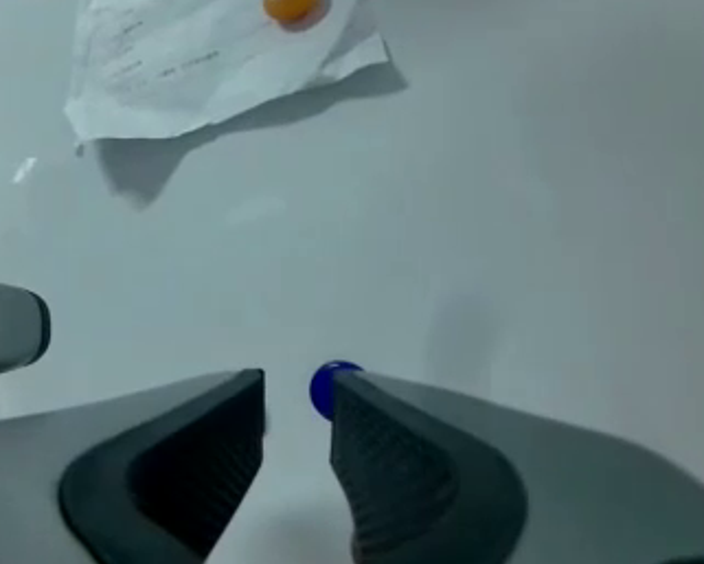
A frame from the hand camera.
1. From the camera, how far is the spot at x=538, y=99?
122 millimeters.
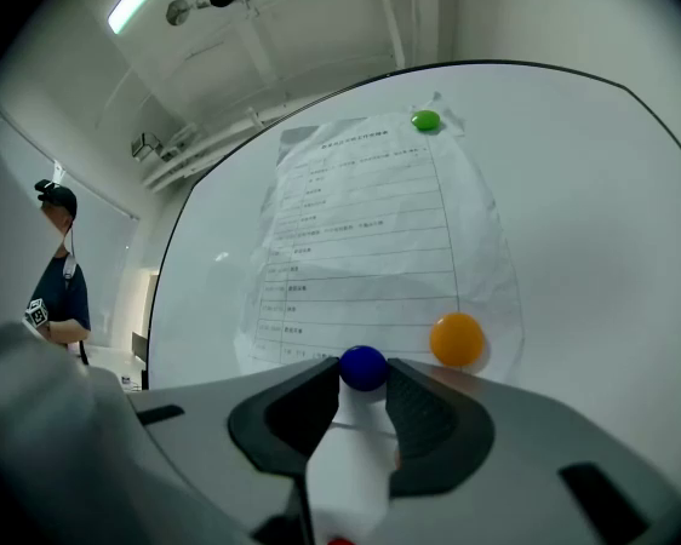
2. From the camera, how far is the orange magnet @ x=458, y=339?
82 millimeters.
